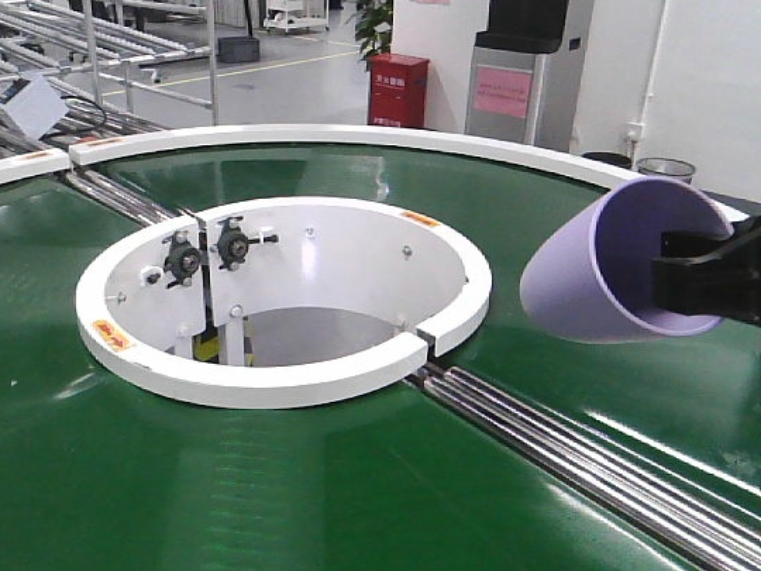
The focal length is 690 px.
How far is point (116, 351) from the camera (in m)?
0.88
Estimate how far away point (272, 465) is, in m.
0.75
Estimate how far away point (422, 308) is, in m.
1.28
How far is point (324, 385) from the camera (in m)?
0.82
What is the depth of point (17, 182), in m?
1.56
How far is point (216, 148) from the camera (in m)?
1.77
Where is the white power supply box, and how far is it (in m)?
(31, 102), 1.992 m
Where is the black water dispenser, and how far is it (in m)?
(527, 79), 3.314 m
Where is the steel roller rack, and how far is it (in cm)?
(21, 66), 238.0 cm
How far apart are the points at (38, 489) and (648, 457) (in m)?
0.66
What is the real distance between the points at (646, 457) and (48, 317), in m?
0.81
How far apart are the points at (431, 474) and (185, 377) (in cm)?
30.8
